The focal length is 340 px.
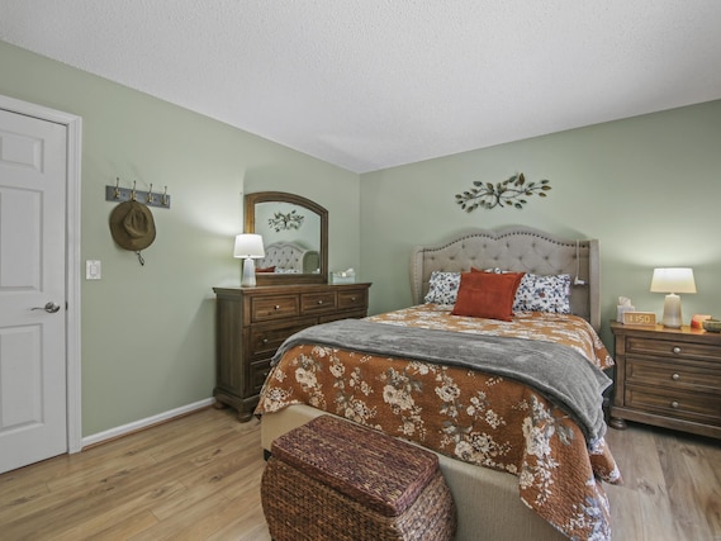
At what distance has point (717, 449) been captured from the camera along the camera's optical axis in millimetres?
2261

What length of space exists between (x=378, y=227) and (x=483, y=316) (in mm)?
2049

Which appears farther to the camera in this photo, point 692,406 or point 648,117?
point 648,117

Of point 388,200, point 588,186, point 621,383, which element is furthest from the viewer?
point 388,200

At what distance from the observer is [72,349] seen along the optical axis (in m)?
2.07

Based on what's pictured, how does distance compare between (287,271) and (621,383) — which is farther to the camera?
(287,271)

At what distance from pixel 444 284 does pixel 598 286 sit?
127 centimetres

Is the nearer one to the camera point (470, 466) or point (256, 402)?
point (470, 466)

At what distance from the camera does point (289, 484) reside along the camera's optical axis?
1.33m

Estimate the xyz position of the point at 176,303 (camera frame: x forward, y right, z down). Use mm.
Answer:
(2617, -1451, 259)

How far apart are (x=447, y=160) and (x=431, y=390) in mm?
2992

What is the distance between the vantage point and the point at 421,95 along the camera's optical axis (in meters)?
2.53

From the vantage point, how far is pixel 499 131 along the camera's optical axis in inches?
126

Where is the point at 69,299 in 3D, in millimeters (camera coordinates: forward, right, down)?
(2066, -1835, 183)

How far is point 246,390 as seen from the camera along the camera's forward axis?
2.60 meters

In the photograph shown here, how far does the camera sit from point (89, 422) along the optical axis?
2154mm

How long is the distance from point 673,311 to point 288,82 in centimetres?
322

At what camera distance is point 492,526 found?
133cm

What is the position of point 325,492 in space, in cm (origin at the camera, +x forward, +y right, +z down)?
(124, -13, 82)

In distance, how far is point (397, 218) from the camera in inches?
166

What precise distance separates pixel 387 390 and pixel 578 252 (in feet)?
7.86

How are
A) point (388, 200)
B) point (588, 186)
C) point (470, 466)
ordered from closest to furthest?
point (470, 466) < point (588, 186) < point (388, 200)

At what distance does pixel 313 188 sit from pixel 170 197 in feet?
5.29
